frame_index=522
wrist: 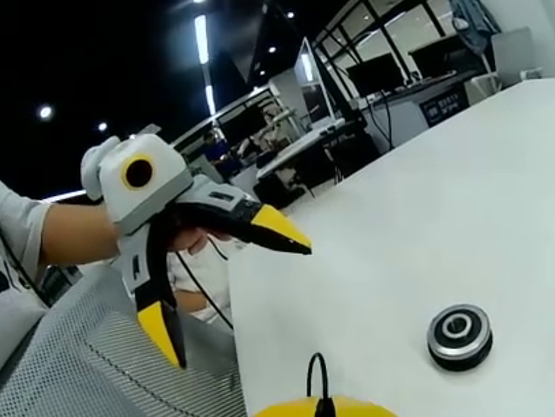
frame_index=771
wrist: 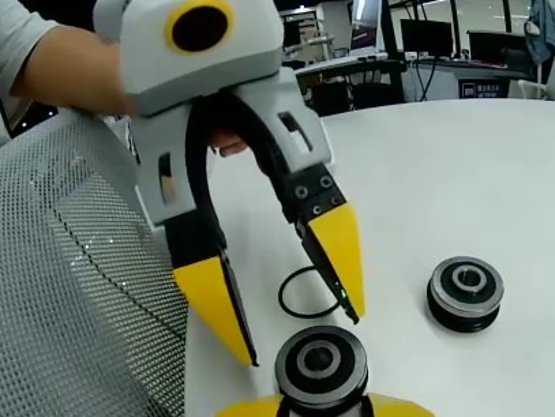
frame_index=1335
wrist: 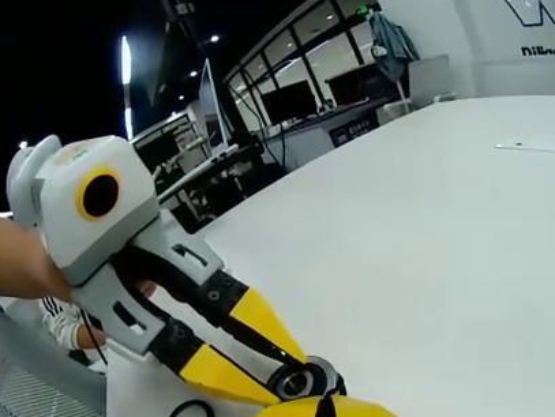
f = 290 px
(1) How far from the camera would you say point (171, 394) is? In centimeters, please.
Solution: 17.9cm
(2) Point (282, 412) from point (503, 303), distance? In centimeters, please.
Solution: 13.6cm
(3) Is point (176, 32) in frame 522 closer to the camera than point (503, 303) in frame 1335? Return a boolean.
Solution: false
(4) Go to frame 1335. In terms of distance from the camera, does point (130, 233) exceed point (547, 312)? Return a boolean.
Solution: true
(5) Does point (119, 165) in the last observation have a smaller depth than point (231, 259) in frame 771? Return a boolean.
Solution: true
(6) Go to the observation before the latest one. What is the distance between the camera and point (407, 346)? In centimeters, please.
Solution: 11.9cm
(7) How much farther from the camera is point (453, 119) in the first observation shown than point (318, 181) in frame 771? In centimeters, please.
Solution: 51.5cm
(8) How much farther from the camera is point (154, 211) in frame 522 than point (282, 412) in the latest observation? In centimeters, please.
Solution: 15.5cm
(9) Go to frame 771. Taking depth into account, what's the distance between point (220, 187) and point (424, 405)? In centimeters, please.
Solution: 33.5cm
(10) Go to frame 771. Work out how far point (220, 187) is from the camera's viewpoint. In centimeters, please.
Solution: 37.5cm
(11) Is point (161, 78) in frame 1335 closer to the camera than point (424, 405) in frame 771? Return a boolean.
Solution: false
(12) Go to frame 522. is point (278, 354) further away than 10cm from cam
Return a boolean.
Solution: true
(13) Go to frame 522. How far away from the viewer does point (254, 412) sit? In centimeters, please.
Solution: 19.4cm
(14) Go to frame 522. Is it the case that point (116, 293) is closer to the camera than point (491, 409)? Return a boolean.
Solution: false
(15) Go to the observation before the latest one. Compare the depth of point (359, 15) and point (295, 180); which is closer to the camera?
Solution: point (295, 180)
